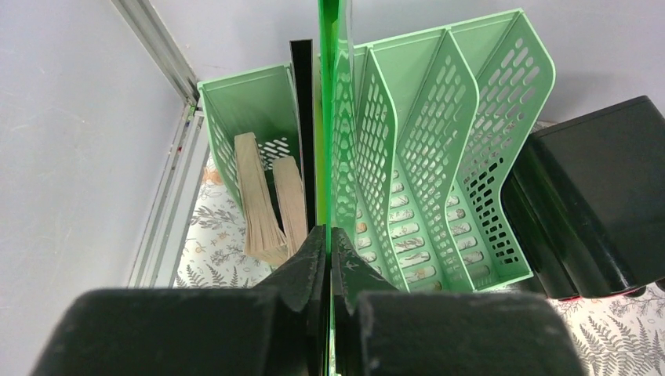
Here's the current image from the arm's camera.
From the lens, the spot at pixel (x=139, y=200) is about 54.8 cm away.
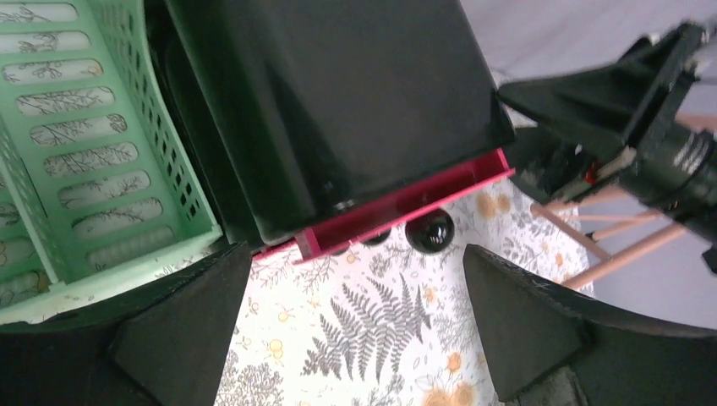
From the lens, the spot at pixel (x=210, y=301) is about 11.0 cm away.
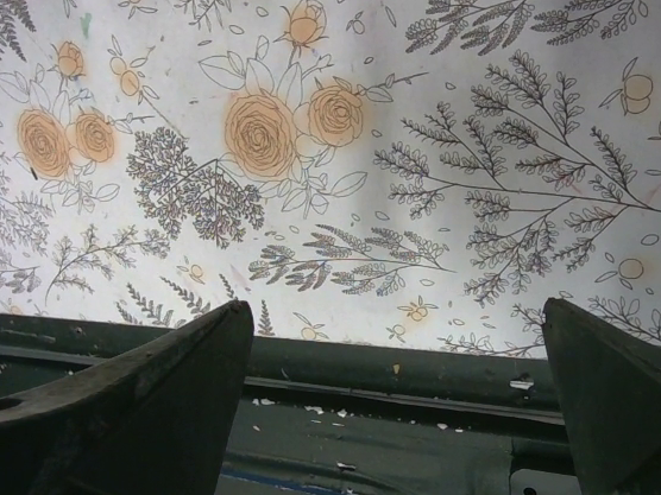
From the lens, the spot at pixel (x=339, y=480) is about 30.3 cm away.
